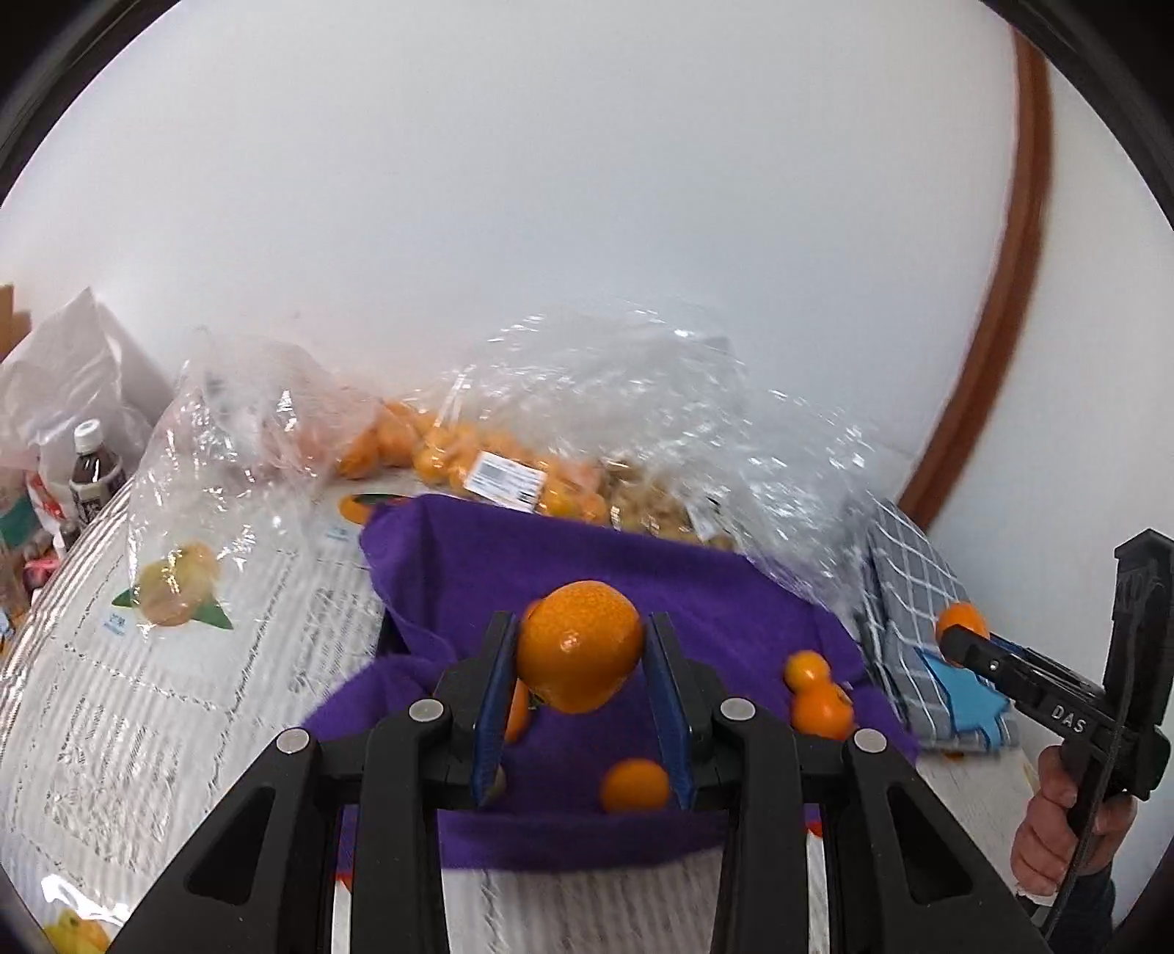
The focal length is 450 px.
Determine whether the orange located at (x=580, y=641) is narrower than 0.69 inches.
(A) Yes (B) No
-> B
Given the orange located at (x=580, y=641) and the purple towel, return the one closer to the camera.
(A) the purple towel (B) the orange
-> B
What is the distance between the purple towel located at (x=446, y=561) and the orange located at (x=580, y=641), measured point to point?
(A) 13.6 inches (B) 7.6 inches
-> B
